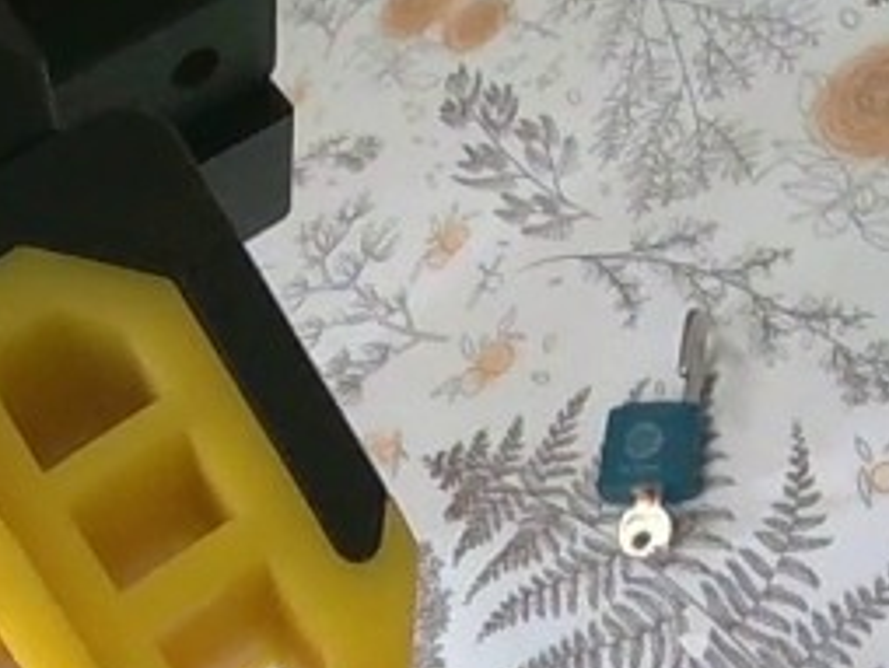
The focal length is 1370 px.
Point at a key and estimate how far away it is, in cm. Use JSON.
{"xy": [652, 438], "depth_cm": 34.6}
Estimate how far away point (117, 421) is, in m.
0.108
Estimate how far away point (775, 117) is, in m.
0.392
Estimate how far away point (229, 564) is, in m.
0.100
